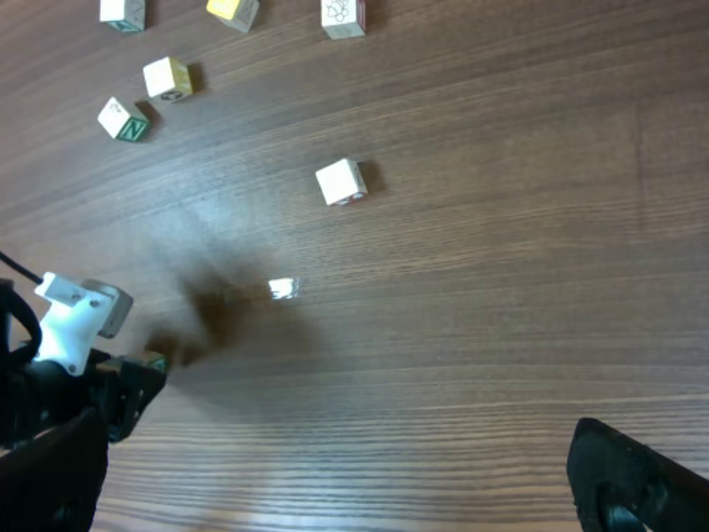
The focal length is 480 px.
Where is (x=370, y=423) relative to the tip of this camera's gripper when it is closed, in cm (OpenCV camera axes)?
(1.7, 11.0, 34.6)

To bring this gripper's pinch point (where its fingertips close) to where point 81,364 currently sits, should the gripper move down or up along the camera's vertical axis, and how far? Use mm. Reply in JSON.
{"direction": "down", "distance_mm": 45}

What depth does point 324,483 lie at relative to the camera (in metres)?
0.458

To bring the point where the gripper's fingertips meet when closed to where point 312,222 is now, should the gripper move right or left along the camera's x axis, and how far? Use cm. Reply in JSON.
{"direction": "left", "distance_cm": 3.6}

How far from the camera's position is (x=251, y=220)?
0.462 meters

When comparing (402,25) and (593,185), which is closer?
(593,185)

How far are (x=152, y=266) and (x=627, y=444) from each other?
0.492 meters

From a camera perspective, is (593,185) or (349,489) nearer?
(593,185)

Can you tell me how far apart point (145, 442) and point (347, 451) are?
0.767ft

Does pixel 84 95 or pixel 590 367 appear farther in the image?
pixel 84 95

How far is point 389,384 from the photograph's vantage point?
1.421ft

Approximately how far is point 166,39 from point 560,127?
0.385 metres

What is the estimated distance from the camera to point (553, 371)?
15.45 inches

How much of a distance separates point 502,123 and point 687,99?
0.128 m

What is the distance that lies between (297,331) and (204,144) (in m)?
0.207

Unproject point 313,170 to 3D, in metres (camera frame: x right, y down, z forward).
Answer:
(-0.038, -0.088, 0.441)

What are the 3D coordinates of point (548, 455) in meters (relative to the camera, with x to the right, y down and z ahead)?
(0.160, 0.156, 0.398)

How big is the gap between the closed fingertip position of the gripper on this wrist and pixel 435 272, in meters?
0.329

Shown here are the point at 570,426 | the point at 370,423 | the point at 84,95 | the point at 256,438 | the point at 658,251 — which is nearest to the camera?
the point at 658,251

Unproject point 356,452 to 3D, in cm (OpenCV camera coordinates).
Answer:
(0.2, 17.4, 44.6)

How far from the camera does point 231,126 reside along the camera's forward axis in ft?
1.515

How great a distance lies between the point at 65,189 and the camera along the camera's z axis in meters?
0.526

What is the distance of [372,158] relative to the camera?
0.424 meters

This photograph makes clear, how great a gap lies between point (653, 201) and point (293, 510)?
0.420 meters

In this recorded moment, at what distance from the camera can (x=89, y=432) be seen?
8.7 centimetres

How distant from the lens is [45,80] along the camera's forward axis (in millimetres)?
525

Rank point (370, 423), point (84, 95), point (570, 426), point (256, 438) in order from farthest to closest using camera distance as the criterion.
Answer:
point (84, 95)
point (256, 438)
point (370, 423)
point (570, 426)
